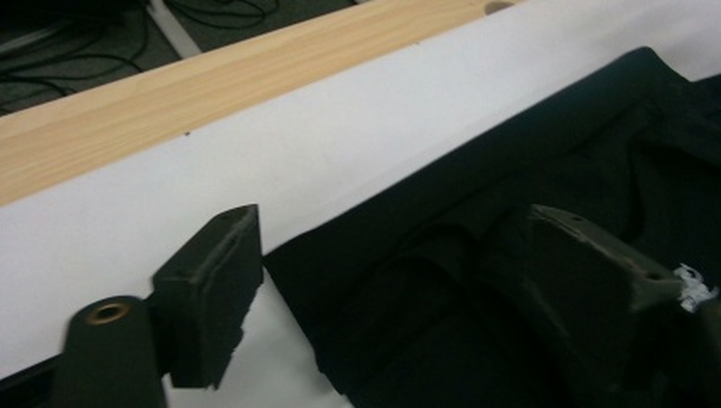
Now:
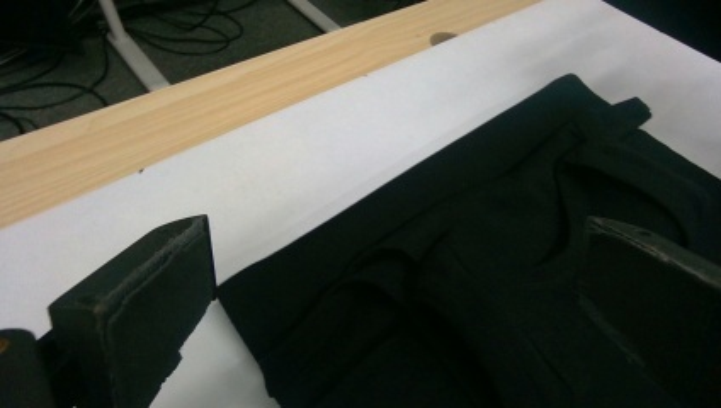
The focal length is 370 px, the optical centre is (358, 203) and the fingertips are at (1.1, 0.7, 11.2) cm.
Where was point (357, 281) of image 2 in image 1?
[413, 256]
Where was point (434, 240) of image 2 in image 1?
[497, 217]
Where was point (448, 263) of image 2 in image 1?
[514, 242]
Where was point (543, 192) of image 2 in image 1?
[615, 173]
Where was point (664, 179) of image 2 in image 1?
out of view
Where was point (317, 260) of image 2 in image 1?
[368, 233]
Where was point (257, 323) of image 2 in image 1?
[306, 296]
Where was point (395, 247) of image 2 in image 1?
[453, 222]
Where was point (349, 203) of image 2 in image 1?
[402, 175]
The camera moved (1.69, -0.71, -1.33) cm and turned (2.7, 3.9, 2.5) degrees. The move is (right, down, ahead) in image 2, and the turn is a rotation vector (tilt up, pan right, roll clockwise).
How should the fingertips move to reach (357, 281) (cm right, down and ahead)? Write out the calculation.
In image 1: (413, 256)
Lens distortion: small
Corrected for the turn = (413, 256) rotated by (-2.7, -3.9, -2.5) degrees = (390, 272)
Disparity in x = 390 - 357 = 33 px
Pixels from centre = 390 - 358 = 32 px
Depth = (focal length × move right - pixels from centre × move ahead) / disparity = (370 × 1.69 - 32 × (-1.33)) / 33 = (625.3 - (-42.56)) / 33 = 667.86 / 33 = 20.2 cm
Right of the camera = (x - centre x) × depth / focal length = (357 - 358) × 20.2 / 370 = -0.1 cm
Down from the camera = (y - centre y) × depth / focal length = (281 - 203) × 20.2 / 370 = 4.3 cm
From the fingertips = (right, down, depth) - fingertips = (-0.1, 4.3, 20.2) - (1.1, 0.7, 11.2) = (-1.2, 3.6, 9.0) cm
Is that point where the fingertips would close? no
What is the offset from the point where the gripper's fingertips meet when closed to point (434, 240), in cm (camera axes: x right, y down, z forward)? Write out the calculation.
In image 1: (497, 217)
Lens distortion: small
Corrected for the turn = (497, 217) rotated by (-2.7, -3.9, -2.5) degrees = (470, 229)
Disparity in x = 470 - 434 = 36 px
Pixels from centre = 470 - 358 = 112 px
Depth = (focal length × move right - pixels from centre × move ahead) / disparity = (370 × 1.69 - 112 × (-1.33)) / 36 = (625.3 - (-148.96)) / 36 = 774.26 / 36 = 21.5 cm
Right of the camera = (x - centre x) × depth / focal length = (434 - 358) × 21.5 / 370 = 4.4 cm
Down from the camera = (y - centre y) × depth / focal length = (240 - 203) × 21.5 / 370 = 2.1 cm
From the fingertips = (right, down, depth) - fingertips = (4.4, 2.1, 21.5) - (1.1, 0.7, 11.2) = (3.3, 1.4, 10.3) cm
Is that point where the fingertips would close? no
